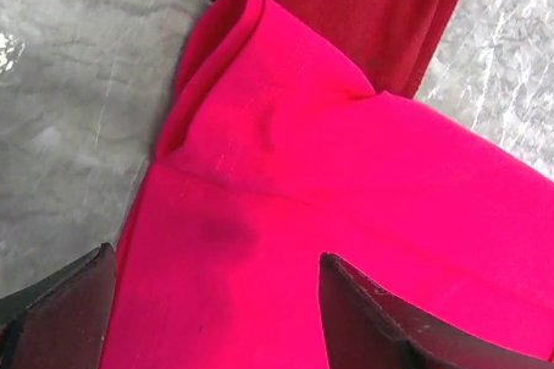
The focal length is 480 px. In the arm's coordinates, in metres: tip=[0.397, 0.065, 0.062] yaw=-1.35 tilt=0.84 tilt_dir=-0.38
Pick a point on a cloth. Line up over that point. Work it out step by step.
Cloth: pixel (287, 164)
Spot straight below the gripper: (159, 228)
Offset right in the picture ≈ 0.045 m
Offset up in the picture ≈ 0.025 m
Picture right, in the arm's axes = (cos(yaw), sin(yaw)) = (cos(-1.35), sin(-1.35)) = (0.219, -0.976)
Picture up, in the arm's axes = (-sin(yaw), cos(yaw)) = (0.976, 0.219)
Move = offset right × picture right + offset up × picture up = 0.045 × (0.219, -0.976) + 0.025 × (0.976, 0.219) = (0.034, -0.038) m
Goal = tip + move = (0.397, 0.065) + (0.034, -0.038) = (0.431, 0.027) m
Length of the move = √(0.034² + (-0.038)²) = 0.051 m
Lined up already (within 0.02 m)? 0.051 ≥ 0.02, so no
